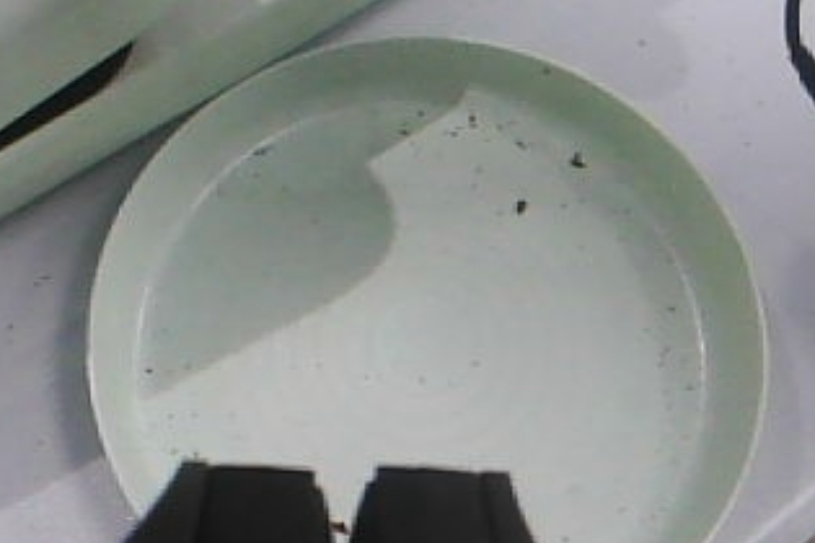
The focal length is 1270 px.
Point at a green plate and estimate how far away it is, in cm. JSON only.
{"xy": [410, 252], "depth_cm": 37.1}
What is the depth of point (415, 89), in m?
0.387
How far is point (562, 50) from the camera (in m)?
0.404
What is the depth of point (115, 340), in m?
0.350
